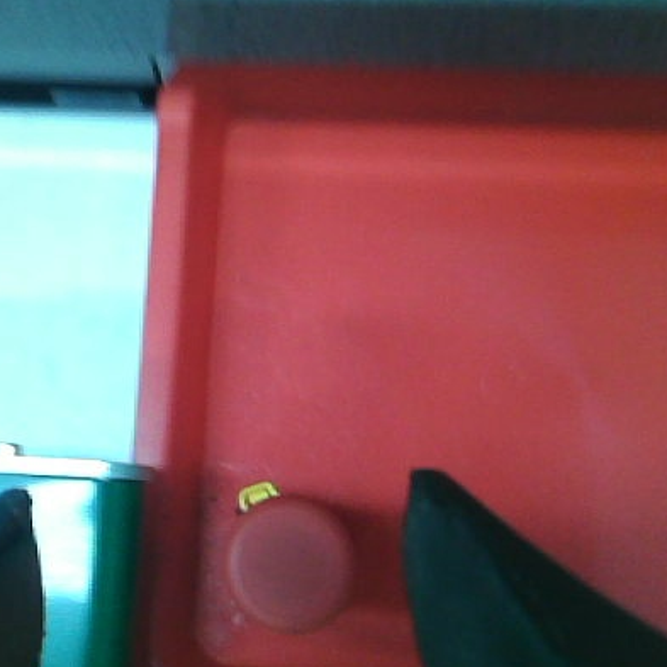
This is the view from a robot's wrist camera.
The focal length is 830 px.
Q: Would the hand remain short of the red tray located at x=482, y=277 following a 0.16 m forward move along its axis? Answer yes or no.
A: yes
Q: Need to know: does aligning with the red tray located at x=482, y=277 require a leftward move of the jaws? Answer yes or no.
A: no
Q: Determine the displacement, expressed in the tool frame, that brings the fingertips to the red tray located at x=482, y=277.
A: 0.103 m to the right, 0.031 m down, 0.219 m forward
